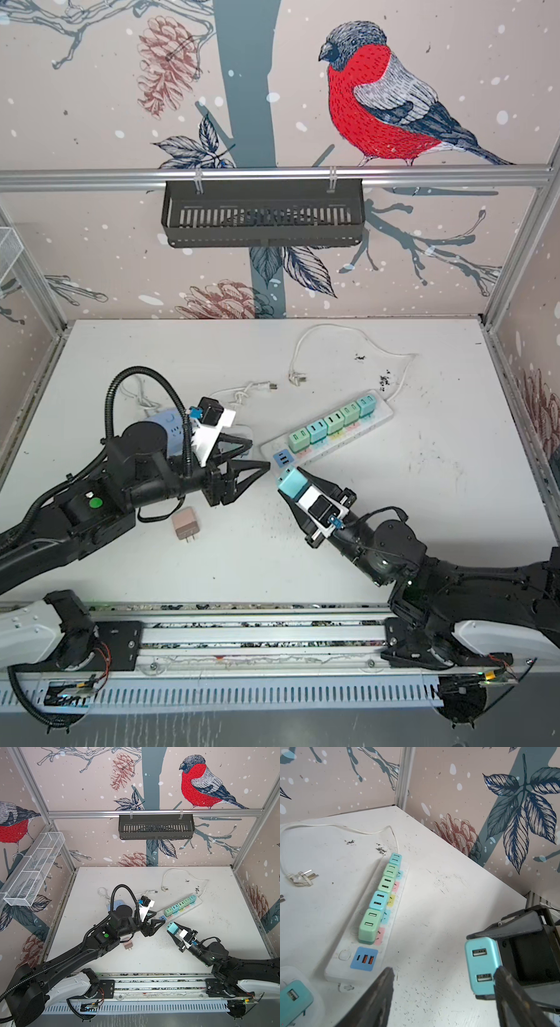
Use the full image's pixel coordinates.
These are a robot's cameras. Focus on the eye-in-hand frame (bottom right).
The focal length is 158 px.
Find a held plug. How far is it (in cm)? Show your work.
Location: (481, 965)
Edge pixels: (468, 970), (502, 965)
Span in pixels = sqrt((502 - 468)**2 + (970 - 965)**2) = 34 px
Actual span ~ 2.8 cm
Distance = focal length * actual span / span in pixels = 158 * 2.8 / 34 = 13.0 cm
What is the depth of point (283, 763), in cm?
40.2
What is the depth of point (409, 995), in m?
0.279
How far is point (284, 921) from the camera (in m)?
0.285
